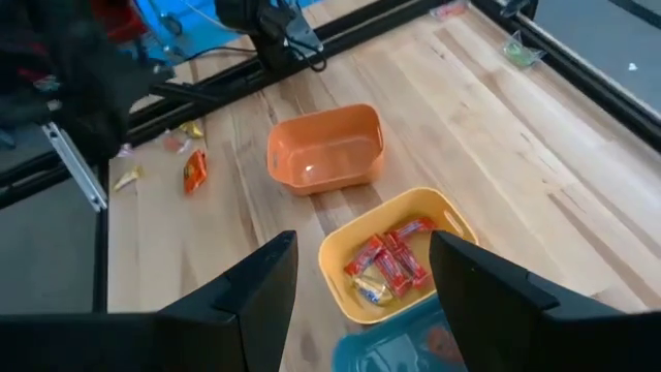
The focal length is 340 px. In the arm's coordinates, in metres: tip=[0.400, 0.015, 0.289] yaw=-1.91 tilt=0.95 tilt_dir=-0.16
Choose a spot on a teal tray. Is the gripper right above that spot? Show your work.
Teal tray: at (386, 349)
Where the gripper would land: (413, 352)
Error right in the image ≈ -0.028 m
Error up in the image ≈ 0.003 m
Image right, in the arm's axes = (cos(yaw), sin(yaw)) = (cos(-1.91), sin(-1.91)) = (-0.333, -0.943)
Image up, in the arm's axes = (-sin(yaw), cos(yaw)) = (0.943, -0.333)
Move = error right * image right + error up * image up = -0.028 * (-0.333, -0.943) + 0.003 * (0.943, -0.333) = (0.012, 0.025) m
Target = tip + move = (0.400, 0.015) + (0.012, 0.025) = (0.412, 0.040) m
Distance to move = sqrt(0.012^2 + 0.025^2) = 0.028 m
Lined up (within 0.02 m)? 0.028 >= 0.02, so no
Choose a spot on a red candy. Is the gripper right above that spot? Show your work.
Red candy: at (373, 248)
Where the gripper would land: (413, 352)
Error right in the image ≈ -0.033 m
Error up in the image ≈ 0.112 m
Image right, in the arm's axes = (cos(yaw), sin(yaw)) = (cos(-1.91), sin(-1.91)) = (-0.333, -0.943)
Image up, in the arm's axes = (-sin(yaw), cos(yaw)) = (0.943, -0.333)
Move = error right * image right + error up * image up = -0.033 * (-0.333, -0.943) + 0.112 * (0.943, -0.333) = (0.117, -0.006) m
Target = tip + move = (0.400, 0.015) + (0.117, -0.006) = (0.517, 0.009) m
Distance to move = sqrt(0.117^2 + (-0.006)^2) = 0.117 m
Lined up (within 0.02 m)? 0.117 >= 0.02, so no
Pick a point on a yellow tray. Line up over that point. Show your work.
Yellow tray: at (420, 202)
Where the gripper would land: (413, 352)
Error right in the image ≈ 0.028 m
Error up in the image ≈ 0.155 m
Image right, in the arm's axes = (cos(yaw), sin(yaw)) = (cos(-1.91), sin(-1.91)) = (-0.333, -0.943)
Image up, in the arm's axes = (-sin(yaw), cos(yaw)) = (0.943, -0.333)
Move = error right * image right + error up * image up = 0.028 * (-0.333, -0.943) + 0.155 * (0.943, -0.333) = (0.137, -0.078) m
Target = tip + move = (0.400, 0.015) + (0.137, -0.078) = (0.537, -0.063) m
Distance to move = sqrt(0.137^2 + (-0.078)^2) = 0.158 m
Already lined up (within 0.02 m)? 0.158 >= 0.02, so no
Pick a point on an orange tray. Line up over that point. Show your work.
Orange tray: at (324, 156)
Where the gripper would land: (413, 352)
Error right in the image ≈ -0.100 m
Error up in the image ≈ 0.270 m
Image right, in the arm's axes = (cos(yaw), sin(yaw)) = (cos(-1.91), sin(-1.91)) = (-0.333, -0.943)
Image up, in the arm's axes = (-sin(yaw), cos(yaw)) = (0.943, -0.333)
Move = error right * image right + error up * image up = -0.100 * (-0.333, -0.943) + 0.270 * (0.943, -0.333) = (0.288, 0.004) m
Target = tip + move = (0.400, 0.015) + (0.288, 0.004) = (0.688, 0.019) m
Distance to move = sqrt(0.288^2 + 0.004^2) = 0.288 m
Already lined up (within 0.02 m)? 0.288 >= 0.02, so no
